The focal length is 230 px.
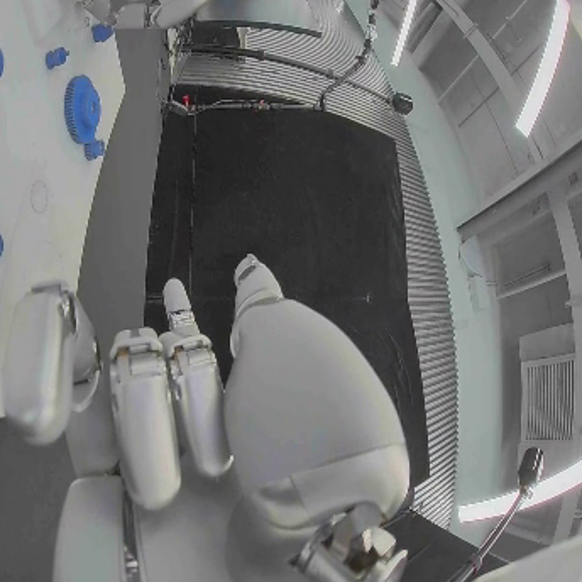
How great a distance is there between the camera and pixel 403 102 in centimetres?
91.7

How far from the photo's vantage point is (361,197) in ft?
3.840

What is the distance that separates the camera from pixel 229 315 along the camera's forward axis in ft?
2.795

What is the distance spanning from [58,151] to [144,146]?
1.154 ft

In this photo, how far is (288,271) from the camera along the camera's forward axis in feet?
3.184

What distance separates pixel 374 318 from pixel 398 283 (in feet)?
0.824

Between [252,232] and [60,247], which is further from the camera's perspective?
[252,232]

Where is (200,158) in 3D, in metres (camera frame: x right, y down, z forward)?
(-0.369, -0.461, 0.860)

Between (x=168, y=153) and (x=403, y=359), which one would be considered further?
(x=403, y=359)

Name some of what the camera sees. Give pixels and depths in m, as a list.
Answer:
- blue gear (82, 107): 0.135 m

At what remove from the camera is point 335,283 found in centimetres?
106.0

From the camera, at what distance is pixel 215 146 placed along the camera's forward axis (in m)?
0.889

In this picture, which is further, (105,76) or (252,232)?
(252,232)

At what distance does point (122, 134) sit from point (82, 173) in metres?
0.157

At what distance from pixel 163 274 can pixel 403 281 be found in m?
1.227

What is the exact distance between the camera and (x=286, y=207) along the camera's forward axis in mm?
992

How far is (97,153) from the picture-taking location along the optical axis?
180 millimetres

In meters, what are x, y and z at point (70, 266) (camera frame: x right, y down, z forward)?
(-0.226, -0.024, 0.163)
